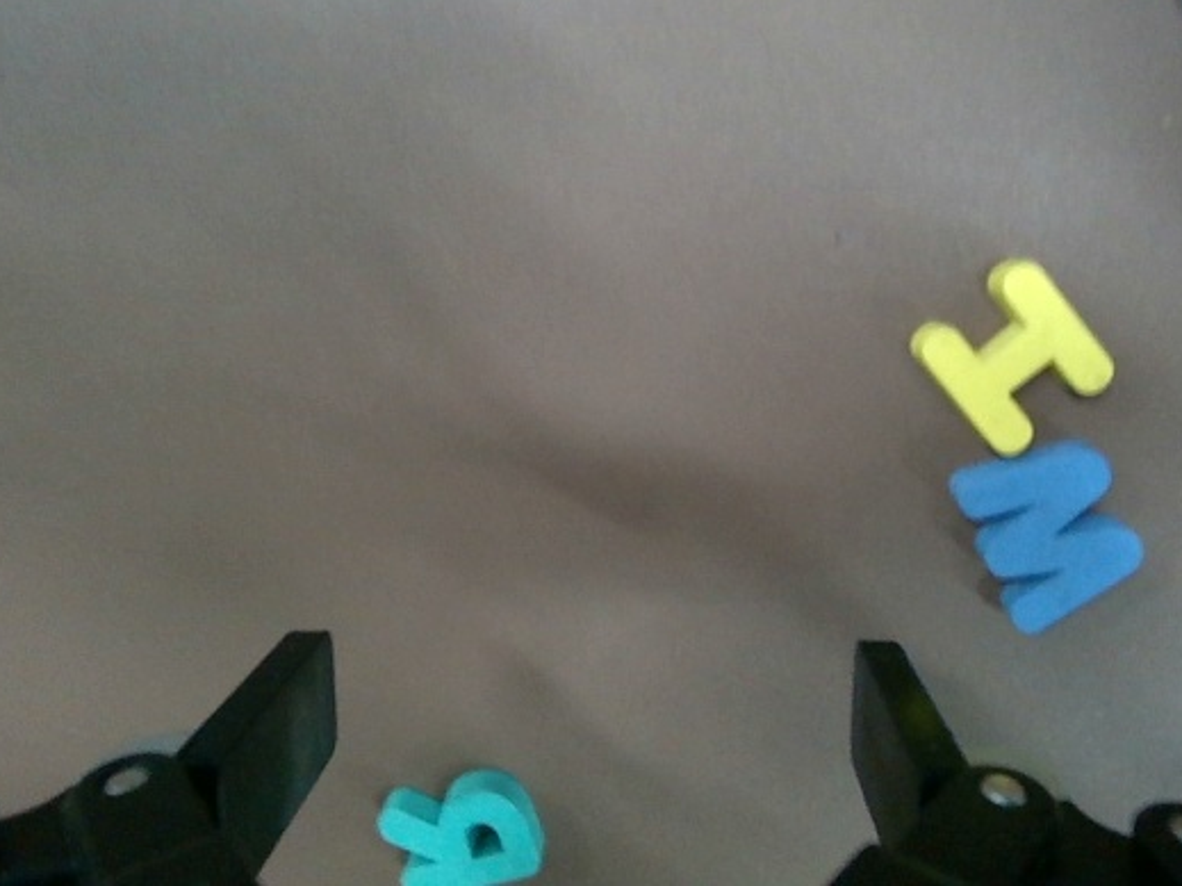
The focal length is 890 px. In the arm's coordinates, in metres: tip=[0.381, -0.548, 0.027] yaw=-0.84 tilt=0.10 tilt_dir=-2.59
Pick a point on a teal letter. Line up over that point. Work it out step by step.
Teal letter: pixel (463, 823)
Where the gripper would land: (608, 594)
Gap right in the picture ≈ -0.035 m
Gap up in the picture ≈ -0.054 m
Picture right, in the arm's axes = (cos(yaw), sin(yaw)) = (cos(-0.84), sin(-0.84)) = (0.667, -0.745)
Picture up, in the arm's axes = (-sin(yaw), cos(yaw)) = (0.745, 0.667)
Move = gap right × picture right + gap up × picture up = -0.035 × (0.667, -0.745) + (-0.054) × (0.745, 0.667) = (-0.064, -0.010) m
Goal = tip + move = (0.381, -0.548) + (-0.064, -0.010) = (0.317, -0.558) m
Length of the move = √((-0.064)² + (-0.010)²) = 0.065 m
Already lined up (within 0.02 m)? 0.065 ≥ 0.02, so no
